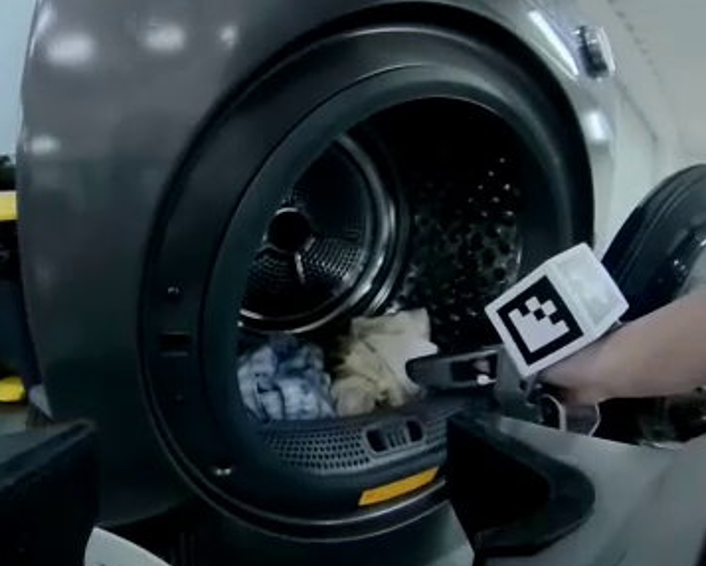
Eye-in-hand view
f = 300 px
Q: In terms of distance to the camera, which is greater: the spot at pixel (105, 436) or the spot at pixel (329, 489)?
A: The more distant is the spot at pixel (329, 489).
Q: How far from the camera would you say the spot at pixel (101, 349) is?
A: Close to 12.0 cm.
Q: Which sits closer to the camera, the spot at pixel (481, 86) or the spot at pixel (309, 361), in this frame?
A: The spot at pixel (481, 86) is closer to the camera.
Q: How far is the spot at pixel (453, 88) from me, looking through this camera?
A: 19.4 cm, roughly.
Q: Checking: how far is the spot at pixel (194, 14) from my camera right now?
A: It's 9.9 cm away.
